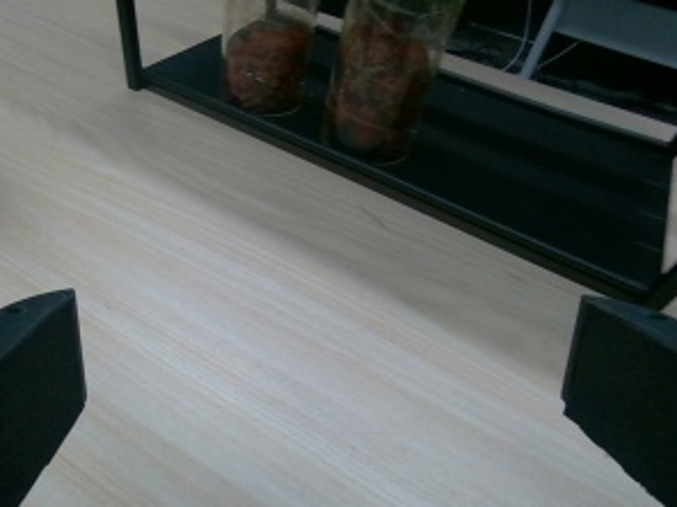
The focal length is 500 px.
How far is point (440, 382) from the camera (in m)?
0.24
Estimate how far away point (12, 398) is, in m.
0.07
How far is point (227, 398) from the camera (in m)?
0.22
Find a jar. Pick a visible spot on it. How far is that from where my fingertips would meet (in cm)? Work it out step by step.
Where the fingertips would meet: at (315, 302), depth ~ 11.2 cm
Jar: at (396, 30), depth ~ 27.8 cm
Forward = object depth - fingertip depth = 27.8 - 11.2 = 16.6 cm
Right of the fingertips ~ 5.9 cm
Down from the fingertips ~ -14.3 cm
Total distance = sqrt(forward**2 + right**2 + down**2) = sqrt(16.6**2 + 5.9**2 + (-14.3)**2) = 22.7 cm
